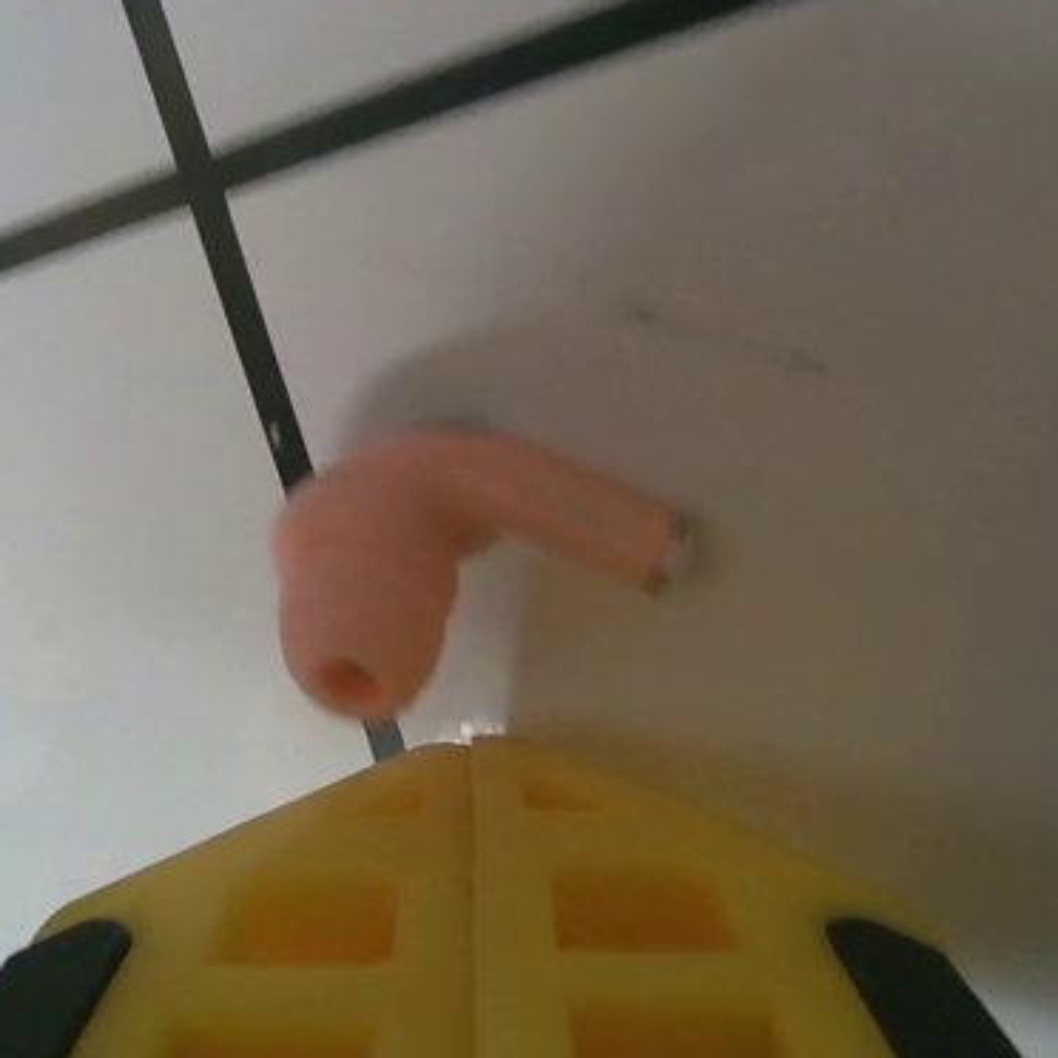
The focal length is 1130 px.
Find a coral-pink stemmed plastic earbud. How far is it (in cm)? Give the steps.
Position in the image: (376, 533)
Endpoints: (282, 628), (603, 475)
Size in pixels = √((603 − 282)² + (628 − 475)²) = 356 px
Actual size ≈ 2.7 cm
Depth = focal length × actual size ÷ size in pixels = 1130 × 2.7 ÷ 356 = 8.6 cm
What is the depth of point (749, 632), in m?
0.084
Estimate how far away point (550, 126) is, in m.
0.080
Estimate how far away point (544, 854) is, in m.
0.071
